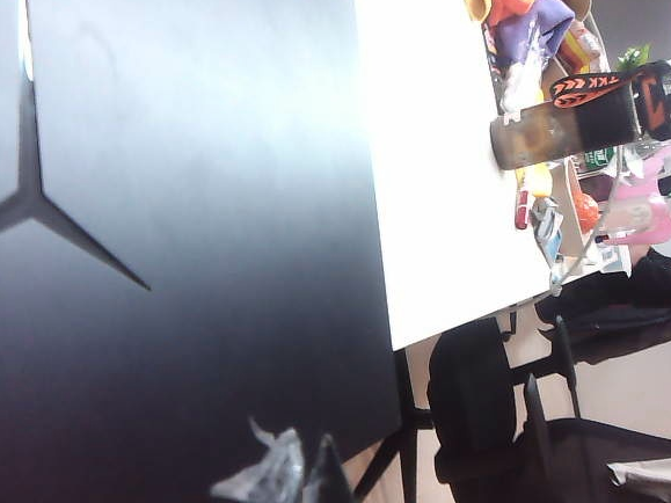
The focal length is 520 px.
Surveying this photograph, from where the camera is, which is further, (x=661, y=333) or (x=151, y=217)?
(x=661, y=333)

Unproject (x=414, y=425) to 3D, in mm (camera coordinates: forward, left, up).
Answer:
(1593, -239, -528)

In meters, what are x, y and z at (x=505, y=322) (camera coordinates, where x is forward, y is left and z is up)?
(3.036, -0.993, -0.416)

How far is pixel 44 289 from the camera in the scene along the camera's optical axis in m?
0.128

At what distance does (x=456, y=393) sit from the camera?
4.346 feet

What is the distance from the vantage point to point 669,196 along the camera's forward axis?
1.150 meters

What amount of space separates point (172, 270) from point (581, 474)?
142.8 cm

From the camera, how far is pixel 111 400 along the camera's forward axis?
0.137 metres

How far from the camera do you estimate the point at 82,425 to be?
0.130m

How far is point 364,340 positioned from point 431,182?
226 mm

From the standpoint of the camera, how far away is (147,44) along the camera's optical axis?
0.531ft

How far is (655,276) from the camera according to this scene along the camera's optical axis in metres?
2.617

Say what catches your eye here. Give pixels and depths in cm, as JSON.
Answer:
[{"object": "worktop", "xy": [440, 174], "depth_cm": 45.8}, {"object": "star logo", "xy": [31, 203], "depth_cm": 12.7}, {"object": "dark bottle", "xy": [564, 126], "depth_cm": 59.3}]

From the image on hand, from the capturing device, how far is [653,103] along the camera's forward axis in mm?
547

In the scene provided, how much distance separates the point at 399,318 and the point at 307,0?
19.2 centimetres

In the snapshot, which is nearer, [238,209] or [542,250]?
[238,209]

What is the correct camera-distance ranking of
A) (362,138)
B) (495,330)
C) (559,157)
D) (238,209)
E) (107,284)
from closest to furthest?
(107,284) < (238,209) < (362,138) < (559,157) < (495,330)
